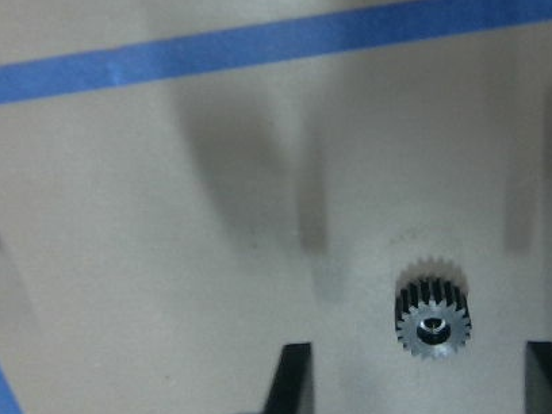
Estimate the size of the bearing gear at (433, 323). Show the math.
Real span: about 2.3 cm
Endpoints: (433, 278), (433, 357)
Span in pixels = 357 - 278 = 79 px
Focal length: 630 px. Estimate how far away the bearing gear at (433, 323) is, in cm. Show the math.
Distance from the camera = focal length * real span / span in pixels = 630 * 2.3 / 79 = 18.3 cm
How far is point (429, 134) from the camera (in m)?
0.165
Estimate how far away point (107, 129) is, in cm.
16.5
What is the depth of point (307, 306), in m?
0.186
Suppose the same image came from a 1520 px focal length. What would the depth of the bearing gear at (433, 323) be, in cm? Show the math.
Distance from the camera = focal length * real span / span in pixels = 1520 * 2.3 / 79 = 44.3 cm
